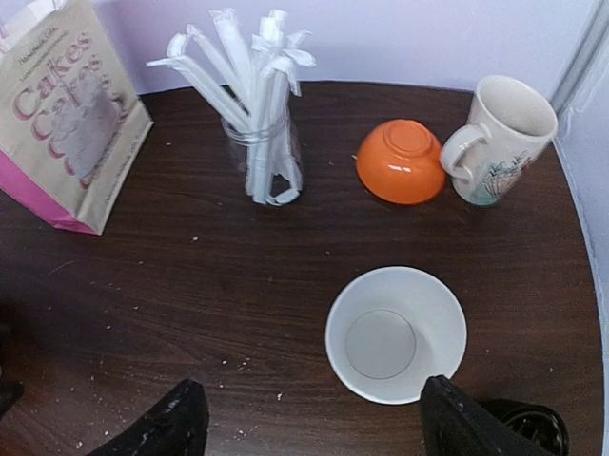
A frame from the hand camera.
What are the components, in mm, of the vector that starts at the fingertips and ends at the cup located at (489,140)? Use camera axes x forward, y right, z up.
Answer:
(177, 171, 136)
